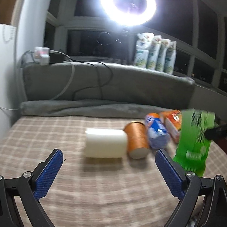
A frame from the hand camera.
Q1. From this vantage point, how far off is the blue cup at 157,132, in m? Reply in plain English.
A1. The picture puts the blue cup at 157,132 at a depth of 0.310 m.

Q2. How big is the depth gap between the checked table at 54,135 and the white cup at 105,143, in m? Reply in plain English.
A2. From the viewpoint, the checked table at 54,135 is farther than the white cup at 105,143 by approximately 0.077 m.

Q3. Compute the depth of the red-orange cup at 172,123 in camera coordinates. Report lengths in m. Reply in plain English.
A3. The red-orange cup at 172,123 is at a depth of 0.370 m.

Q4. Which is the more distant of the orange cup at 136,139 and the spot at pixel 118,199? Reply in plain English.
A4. Of the two, the orange cup at 136,139 and the spot at pixel 118,199, the farther is the orange cup at 136,139.

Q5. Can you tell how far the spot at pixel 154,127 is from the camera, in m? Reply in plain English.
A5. The distance from the camera to the spot at pixel 154,127 is 0.335 m.

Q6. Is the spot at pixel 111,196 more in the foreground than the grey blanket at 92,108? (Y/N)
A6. Y

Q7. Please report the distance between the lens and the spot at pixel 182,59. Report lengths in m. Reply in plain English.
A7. The spot at pixel 182,59 has a depth from the camera of 1.217 m.

